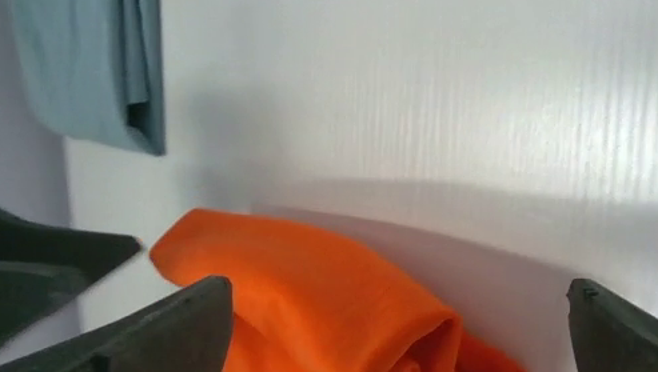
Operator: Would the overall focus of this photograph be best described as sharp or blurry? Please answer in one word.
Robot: Blurry
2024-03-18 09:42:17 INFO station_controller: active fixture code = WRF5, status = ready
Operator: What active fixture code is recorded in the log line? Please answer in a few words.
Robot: WRF5
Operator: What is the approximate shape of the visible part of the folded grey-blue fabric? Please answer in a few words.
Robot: Roughly rectangular
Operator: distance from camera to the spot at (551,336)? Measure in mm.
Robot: 215mm
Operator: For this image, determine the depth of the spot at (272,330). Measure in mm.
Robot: 243mm
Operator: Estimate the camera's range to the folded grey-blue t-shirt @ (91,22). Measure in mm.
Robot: 499mm
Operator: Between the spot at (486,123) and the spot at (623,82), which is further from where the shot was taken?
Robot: the spot at (486,123)
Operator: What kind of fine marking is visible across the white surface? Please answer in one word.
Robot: Lines
